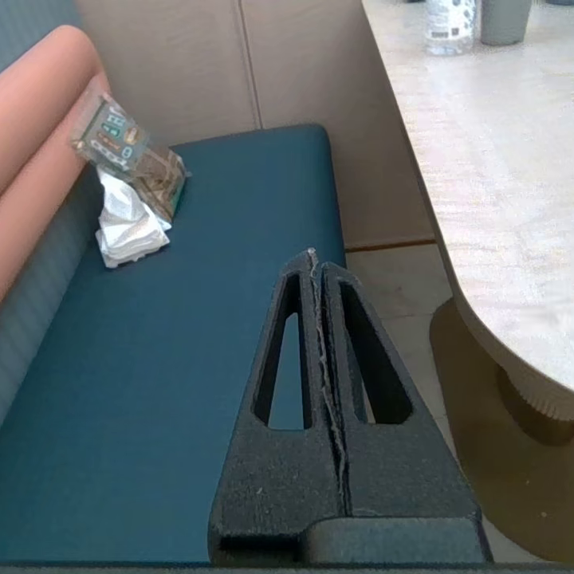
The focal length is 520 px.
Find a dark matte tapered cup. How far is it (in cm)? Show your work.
Location: (507, 34)
Edges: (481, 23), (527, 23)
Span in the image = 527 - 481 = 46 px
True span ≈ 6.2 cm
Depth = focal length * true span / span in the image = 520 * 6.2 / 46 = 70.1 cm
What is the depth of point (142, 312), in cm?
88.2
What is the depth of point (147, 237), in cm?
97.4
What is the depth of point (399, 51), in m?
0.786
